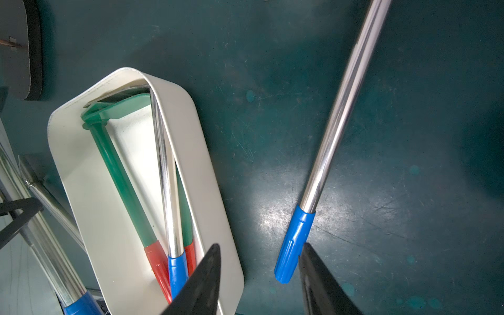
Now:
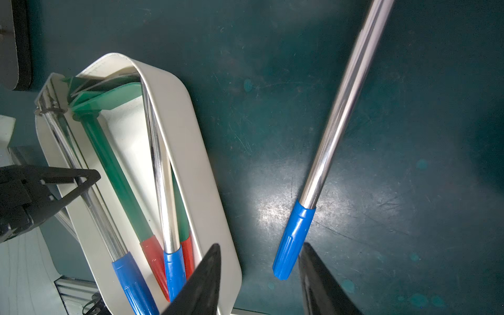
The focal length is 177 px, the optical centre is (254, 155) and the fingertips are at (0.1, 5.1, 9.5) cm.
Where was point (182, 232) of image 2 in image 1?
[186, 237]
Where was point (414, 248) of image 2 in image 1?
[410, 250]
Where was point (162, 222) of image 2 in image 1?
[167, 227]
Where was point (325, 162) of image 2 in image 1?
[324, 168]
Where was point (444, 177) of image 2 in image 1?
[435, 182]
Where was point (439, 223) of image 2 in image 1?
[433, 226]
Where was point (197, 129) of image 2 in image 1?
[201, 137]
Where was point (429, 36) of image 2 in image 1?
[417, 52]
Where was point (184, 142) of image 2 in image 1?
[190, 150]
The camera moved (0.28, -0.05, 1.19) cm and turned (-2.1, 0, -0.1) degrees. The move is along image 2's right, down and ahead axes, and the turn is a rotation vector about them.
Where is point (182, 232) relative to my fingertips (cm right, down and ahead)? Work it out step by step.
In image 1: (186, 237)
Lens distortion: small
Corrected for the turn = (186, 237) rotated by (2.1, 0, 0.1) degrees = (187, 229)
Disparity in x = 187 - 182 = 5 px, too small to triangulate
Depth ~ 28.5 cm
Right of the camera ~ -11.6 cm
Down from the camera ~ 11.7 cm
From the fingertips = (right, down, depth) - fingertips = (-11.6, 11.7, 28.5) - (0.1, 5.1, 9.5) = (-11.7, 6.6, 19.0) cm
If I closed now, would that point be between the fingertips? no
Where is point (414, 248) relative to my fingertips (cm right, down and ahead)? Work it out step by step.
In image 1: (410, 250)
Lens distortion: small
Corrected for the turn = (410, 250) rotated by (2.1, 0, 0.1) degrees = (407, 242)
Disparity in x = 407 - 414 = -7 px, too small to triangulate
Depth ~ 20.0 cm
Right of the camera ~ 18.1 cm
Down from the camera ~ 9.8 cm
From the fingertips = (right, down, depth) - fingertips = (18.1, 9.8, 20.0) - (0.1, 5.1, 9.5) = (18.0, 4.7, 10.5) cm
If I closed now, would that point be between the fingertips? no
